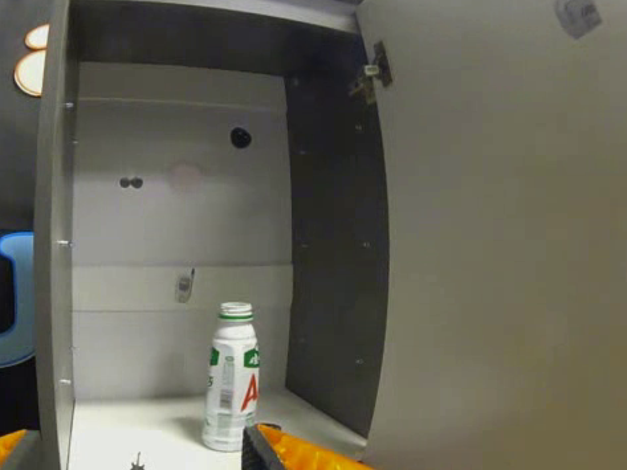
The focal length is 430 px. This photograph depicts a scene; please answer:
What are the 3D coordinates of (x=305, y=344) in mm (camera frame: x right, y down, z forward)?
(-5, 205, 694)

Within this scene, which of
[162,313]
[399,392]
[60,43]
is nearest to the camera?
[60,43]

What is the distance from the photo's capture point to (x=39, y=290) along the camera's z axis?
276mm

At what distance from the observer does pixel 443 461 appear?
376mm

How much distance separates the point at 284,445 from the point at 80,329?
55.3cm

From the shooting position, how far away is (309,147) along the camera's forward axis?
0.683 meters

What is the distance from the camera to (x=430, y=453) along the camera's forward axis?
0.395 m

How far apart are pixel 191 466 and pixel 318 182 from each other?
493 millimetres

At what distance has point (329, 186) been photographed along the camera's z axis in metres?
0.641

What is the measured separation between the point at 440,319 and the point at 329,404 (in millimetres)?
289

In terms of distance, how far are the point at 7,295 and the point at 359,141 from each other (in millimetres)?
702

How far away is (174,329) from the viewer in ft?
2.122

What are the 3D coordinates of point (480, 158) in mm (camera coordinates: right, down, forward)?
(164, -77, 375)

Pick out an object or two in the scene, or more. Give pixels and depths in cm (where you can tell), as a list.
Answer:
- cabinet [57, 282]
- pale shelf [143, 441]: 46.9 cm

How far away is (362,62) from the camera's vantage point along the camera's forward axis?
52.3 cm

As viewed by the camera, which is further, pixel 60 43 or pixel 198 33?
pixel 198 33

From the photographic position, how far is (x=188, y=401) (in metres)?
0.632

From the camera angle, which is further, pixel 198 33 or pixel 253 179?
pixel 253 179
